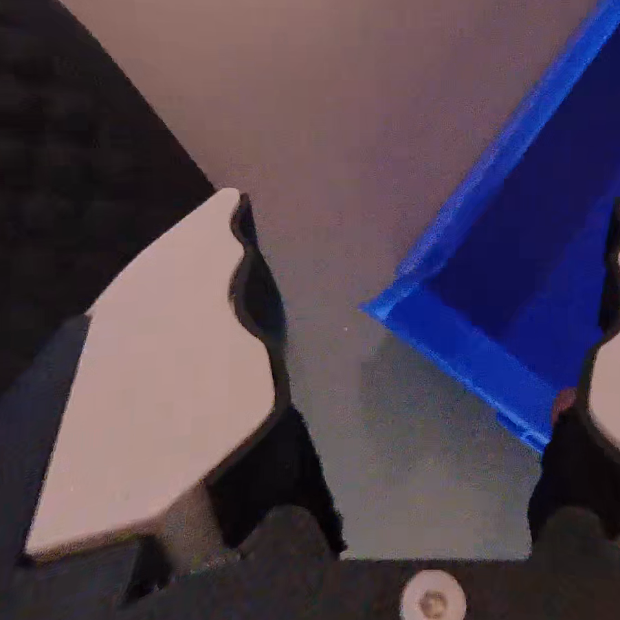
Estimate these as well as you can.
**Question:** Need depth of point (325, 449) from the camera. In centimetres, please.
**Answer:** Approximately 21.4 cm

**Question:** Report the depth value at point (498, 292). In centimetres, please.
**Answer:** Approximately 21.0 cm

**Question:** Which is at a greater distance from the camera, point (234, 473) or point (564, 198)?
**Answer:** Point (564, 198)

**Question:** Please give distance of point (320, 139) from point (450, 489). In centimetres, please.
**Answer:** Approximately 14.1 cm

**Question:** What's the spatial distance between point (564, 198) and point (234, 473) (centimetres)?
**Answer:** Approximately 18.6 cm

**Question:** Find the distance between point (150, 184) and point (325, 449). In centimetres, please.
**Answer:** Approximately 11.0 cm

